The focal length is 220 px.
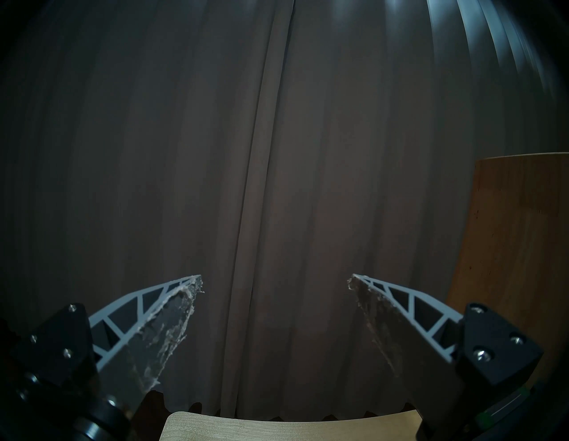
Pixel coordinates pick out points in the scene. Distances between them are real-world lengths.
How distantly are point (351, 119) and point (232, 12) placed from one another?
0.612m

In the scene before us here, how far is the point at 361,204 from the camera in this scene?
2.664ft

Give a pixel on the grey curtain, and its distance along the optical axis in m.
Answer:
[276,153], 0.763 m

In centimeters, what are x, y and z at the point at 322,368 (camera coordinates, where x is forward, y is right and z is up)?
(85.9, 17.5, -63.7)

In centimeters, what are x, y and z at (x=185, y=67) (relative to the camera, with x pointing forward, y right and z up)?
(69.5, -34.2, 54.3)

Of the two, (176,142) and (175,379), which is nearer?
(176,142)

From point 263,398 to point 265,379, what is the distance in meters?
0.112

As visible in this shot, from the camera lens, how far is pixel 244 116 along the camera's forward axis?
0.717 m

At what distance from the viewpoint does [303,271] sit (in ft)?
2.690

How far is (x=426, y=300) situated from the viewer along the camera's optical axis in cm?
7.6

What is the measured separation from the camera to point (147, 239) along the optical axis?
0.744 meters

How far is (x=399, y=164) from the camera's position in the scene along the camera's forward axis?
81.1 centimetres

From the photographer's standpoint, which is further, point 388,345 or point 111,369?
point 388,345

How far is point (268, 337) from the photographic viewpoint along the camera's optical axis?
0.825 meters

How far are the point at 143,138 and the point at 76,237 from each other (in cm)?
47.5

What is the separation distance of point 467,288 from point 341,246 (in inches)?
22.24

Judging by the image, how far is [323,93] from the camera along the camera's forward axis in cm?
76.2

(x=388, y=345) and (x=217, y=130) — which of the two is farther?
(x=217, y=130)
